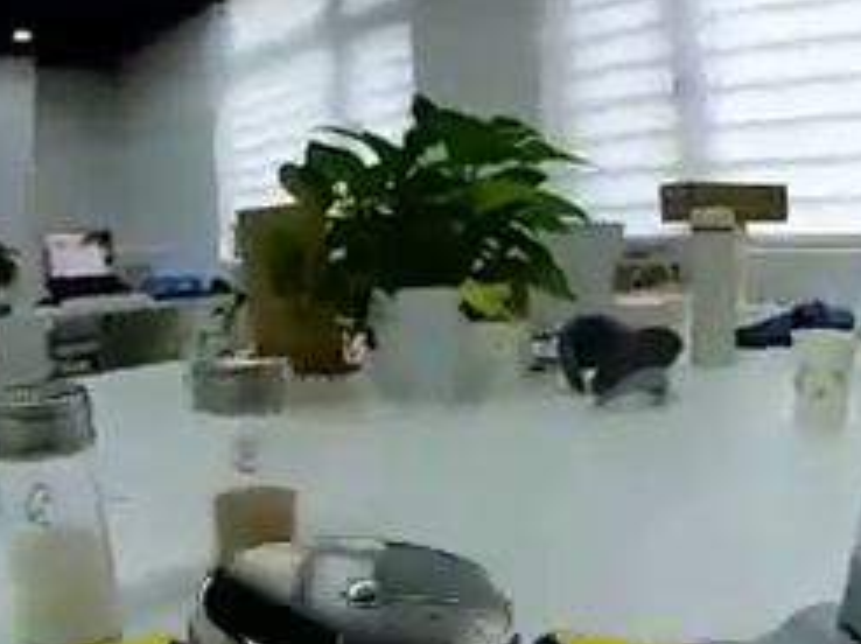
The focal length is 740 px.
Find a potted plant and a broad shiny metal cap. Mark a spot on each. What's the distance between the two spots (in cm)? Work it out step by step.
Potted plant: pixel (442, 211), depth ≈ 84.5 cm
Broad shiny metal cap: pixel (33, 421), depth ≈ 28.6 cm
Gap in the image plane ≈ 28.2 cm
Depth gap = 84.5 - 28.6 = 55.9 cm
Total distance = sqrt(gap in the image plane^2 + depth gap^2) = sqrt(28.2^2 + 55.9^2) = 62.6 cm
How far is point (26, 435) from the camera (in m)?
0.285
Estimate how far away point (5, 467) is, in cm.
28.5
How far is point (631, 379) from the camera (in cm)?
74.7
